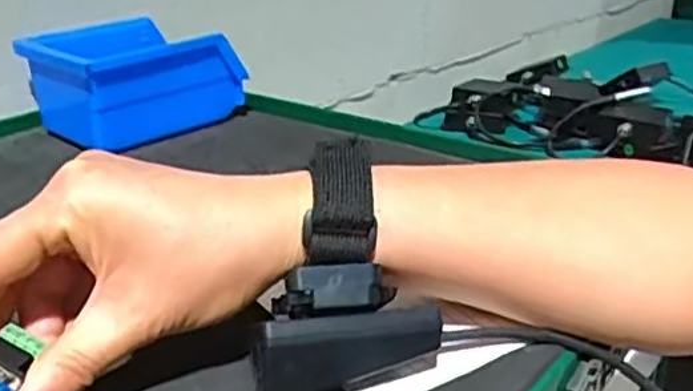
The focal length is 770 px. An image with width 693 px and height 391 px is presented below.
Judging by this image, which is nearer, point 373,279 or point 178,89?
point 373,279

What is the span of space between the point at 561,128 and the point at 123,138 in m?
0.59

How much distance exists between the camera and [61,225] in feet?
0.87

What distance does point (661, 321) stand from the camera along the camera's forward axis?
30.7 cm

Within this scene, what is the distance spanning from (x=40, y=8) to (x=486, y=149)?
575 mm

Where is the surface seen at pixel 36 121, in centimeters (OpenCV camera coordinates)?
(-24.9, -5.9, 61.6)

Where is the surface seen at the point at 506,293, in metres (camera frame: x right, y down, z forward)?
(0.064, 0.039, 0.306)

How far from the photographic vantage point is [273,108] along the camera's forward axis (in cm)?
64.0

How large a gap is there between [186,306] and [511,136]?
2.557ft

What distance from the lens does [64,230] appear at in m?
0.27

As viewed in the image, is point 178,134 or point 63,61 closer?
point 63,61

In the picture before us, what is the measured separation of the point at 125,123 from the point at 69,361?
1.046 ft

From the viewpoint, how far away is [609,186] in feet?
1.05

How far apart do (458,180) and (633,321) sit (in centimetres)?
9.0

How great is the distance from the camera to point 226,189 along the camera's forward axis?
0.946ft

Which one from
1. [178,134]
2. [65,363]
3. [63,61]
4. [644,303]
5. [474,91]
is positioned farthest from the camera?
[474,91]

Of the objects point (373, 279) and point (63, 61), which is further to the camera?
point (63, 61)

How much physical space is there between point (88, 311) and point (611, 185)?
0.21 meters

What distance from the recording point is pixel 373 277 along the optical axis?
28.3 centimetres

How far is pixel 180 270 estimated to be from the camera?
0.27 meters

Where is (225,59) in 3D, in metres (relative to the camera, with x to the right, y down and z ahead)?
(-0.096, -0.108, 0.608)

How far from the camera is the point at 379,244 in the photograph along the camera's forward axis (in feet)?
0.96

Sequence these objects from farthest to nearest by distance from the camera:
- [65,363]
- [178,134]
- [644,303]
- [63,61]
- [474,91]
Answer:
[474,91] > [178,134] > [63,61] > [644,303] > [65,363]
